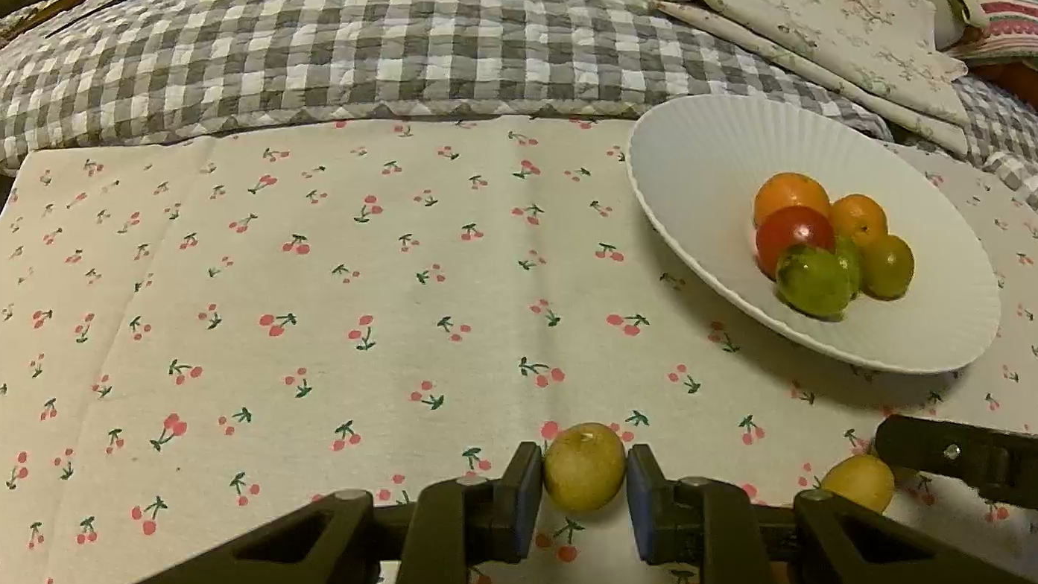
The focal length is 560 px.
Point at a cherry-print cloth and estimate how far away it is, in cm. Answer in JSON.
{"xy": [238, 327], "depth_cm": 20.8}
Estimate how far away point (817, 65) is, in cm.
37.6
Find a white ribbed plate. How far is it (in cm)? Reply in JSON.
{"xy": [697, 159], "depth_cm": 29.3}
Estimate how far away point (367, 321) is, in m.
0.22
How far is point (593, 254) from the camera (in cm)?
26.6
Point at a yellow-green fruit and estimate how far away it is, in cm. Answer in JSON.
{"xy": [586, 458], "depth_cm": 15.3}
